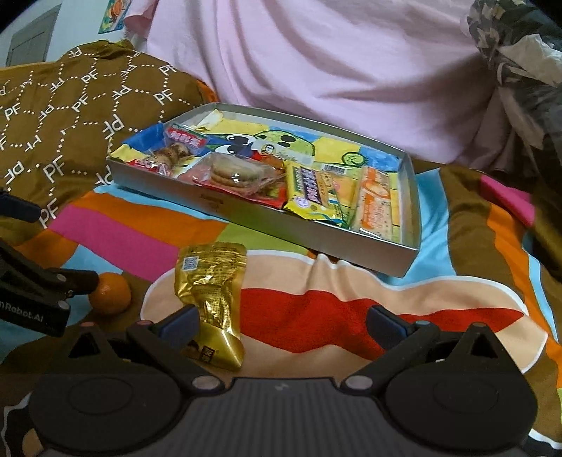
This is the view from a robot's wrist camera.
[request] i need the depth for the small orange at <110, 294>
[reply] 16.5 cm
[request] Which lies at a shorter distance from the camera: the yellow bar at <312, 192> or the striped blanket at <351, 305>?
[reply] The striped blanket
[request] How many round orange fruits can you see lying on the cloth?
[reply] There is one round orange fruit on the cloth.
[request] Give me the depth of the gold foil packet at <211, 291>.
[reply] 18.9 cm
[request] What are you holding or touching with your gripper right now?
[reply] Nothing that I can see.
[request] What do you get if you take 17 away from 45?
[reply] Taking 17 away from 45 leaves 28.
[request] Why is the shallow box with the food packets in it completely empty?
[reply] It isn't empty, as the shallow box has several food packets in it.
[request] I need to know which is nearer the camera, the shallow grey box at <315, 236> or the pink cloth at <334, 70>.
[reply] The shallow grey box
